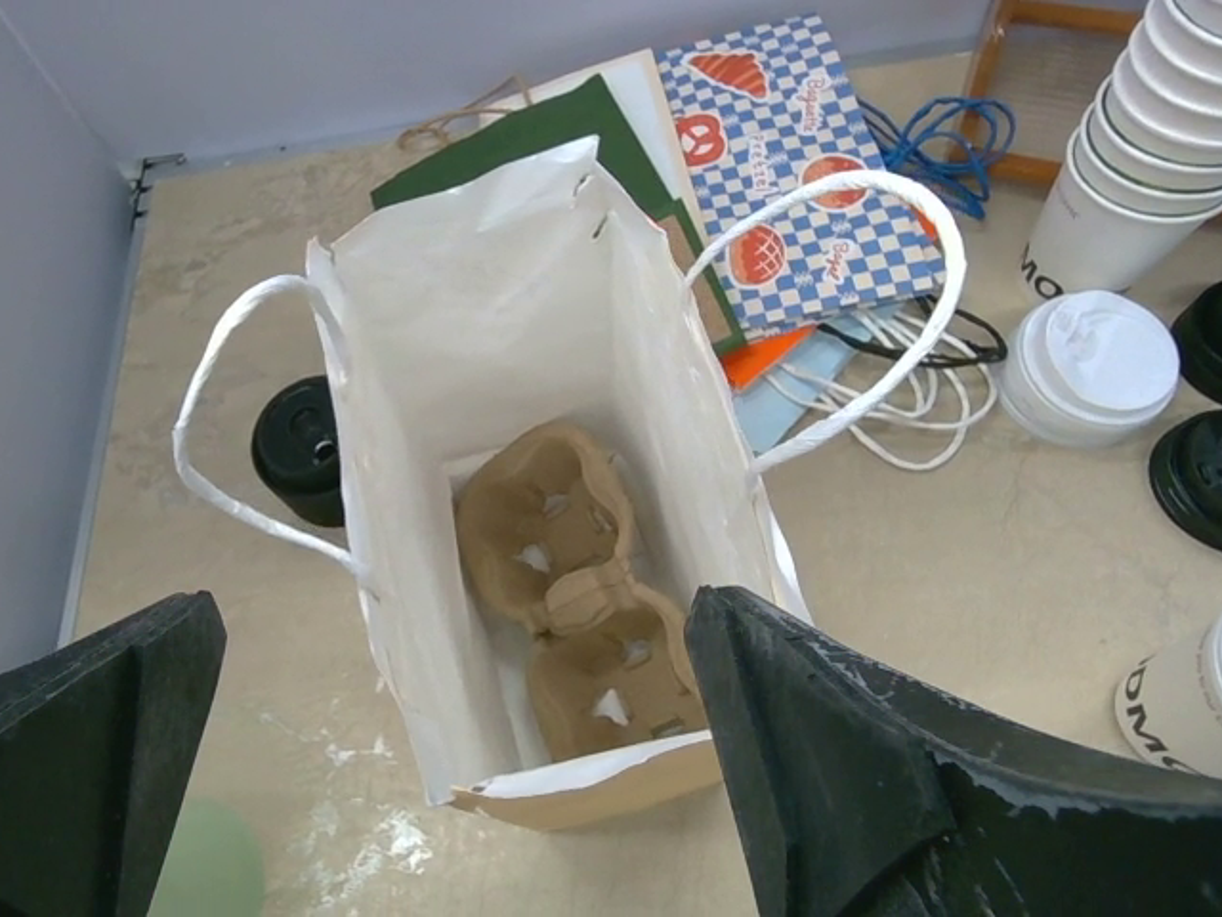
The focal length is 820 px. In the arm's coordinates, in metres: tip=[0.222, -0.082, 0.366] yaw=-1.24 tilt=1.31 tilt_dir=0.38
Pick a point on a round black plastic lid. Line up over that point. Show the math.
Round black plastic lid: at (296, 434)
Spot straight below the gripper: (584, 796)
Error right in the image: about -0.169 m
Error up in the image: about 0.208 m
Image right, in the arm's axes = (cos(yaw), sin(yaw)) = (cos(-1.24), sin(-1.24)) = (0.325, -0.946)
Image up, in the arm's axes = (-sin(yaw), cos(yaw)) = (0.946, 0.325)
Move = error right * image right + error up * image up = -0.169 * (0.325, -0.946) + 0.208 * (0.946, 0.325) = (0.142, 0.227) m
Goal = tip + move = (0.222, -0.082) + (0.142, 0.227) = (0.364, 0.145) m
Distance to move = sqrt(0.142^2 + 0.227^2) = 0.268 m
Lined up to begin with (within 0.02 m)? 0.268 >= 0.02, so no
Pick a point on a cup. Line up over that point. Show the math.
Cup: at (1190, 726)
Spot straight below the gripper: (584, 796)
Error right in the image: about 0.286 m
Error up in the image: about 0.020 m
Image right, in the arm's axes = (cos(yaw), sin(yaw)) = (cos(-1.24), sin(-1.24)) = (0.325, -0.946)
Image up, in the arm's axes = (-sin(yaw), cos(yaw)) = (0.946, 0.325)
Move = error right * image right + error up * image up = 0.286 * (0.325, -0.946) + 0.020 * (0.946, 0.325) = (0.112, -0.264) m
Goal = tip + move = (0.222, -0.082) + (0.112, -0.264) = (0.334, -0.346) m
Distance to move = sqrt(0.112^2 + (-0.264)^2) = 0.287 m
Lined up to begin with (within 0.02 m)? 0.287 >= 0.02, so no
